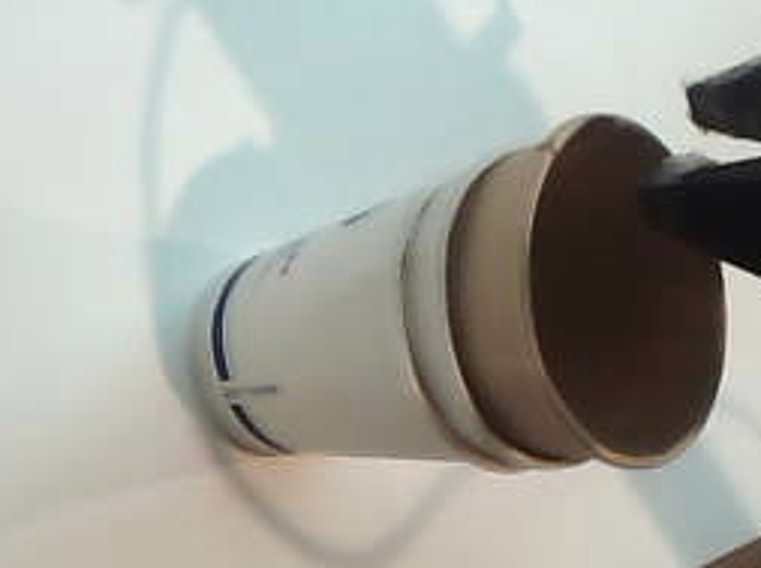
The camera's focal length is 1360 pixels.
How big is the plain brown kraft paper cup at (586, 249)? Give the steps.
Real size ≈ 7.1 cm
Edges: (586, 118), (586, 458)
Apparent size = 458 − 118 = 340 px
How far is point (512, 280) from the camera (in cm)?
26.4
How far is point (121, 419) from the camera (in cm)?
33.1
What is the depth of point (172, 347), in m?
0.34
